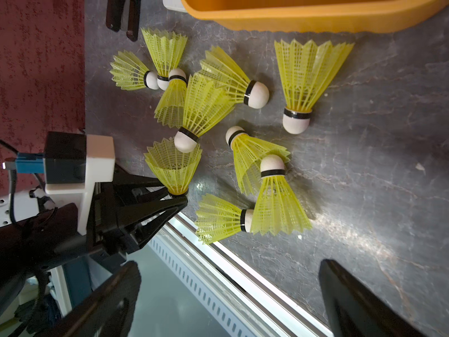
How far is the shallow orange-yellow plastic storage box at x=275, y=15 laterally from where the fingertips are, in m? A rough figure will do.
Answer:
0.04 meters to the right.
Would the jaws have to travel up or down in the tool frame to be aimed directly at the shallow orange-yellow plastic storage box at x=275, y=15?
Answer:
Up.
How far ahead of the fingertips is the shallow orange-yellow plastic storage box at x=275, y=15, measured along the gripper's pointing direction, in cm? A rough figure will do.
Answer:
12 centimeters.
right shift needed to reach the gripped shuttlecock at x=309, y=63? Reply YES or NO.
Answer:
YES.
